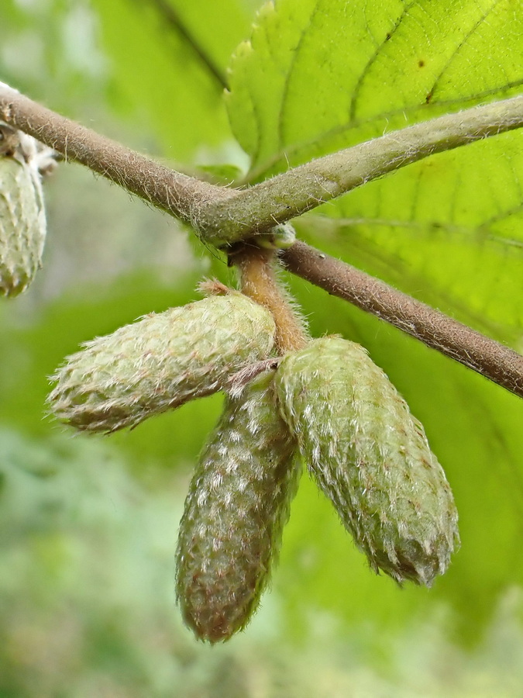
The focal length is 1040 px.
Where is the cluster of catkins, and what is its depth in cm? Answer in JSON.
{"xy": [269, 449], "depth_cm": 6.3}
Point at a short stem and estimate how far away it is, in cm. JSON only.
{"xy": [270, 295], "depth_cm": 7.0}
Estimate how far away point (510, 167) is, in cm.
7.2
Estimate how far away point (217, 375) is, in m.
0.062
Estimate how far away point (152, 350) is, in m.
0.059
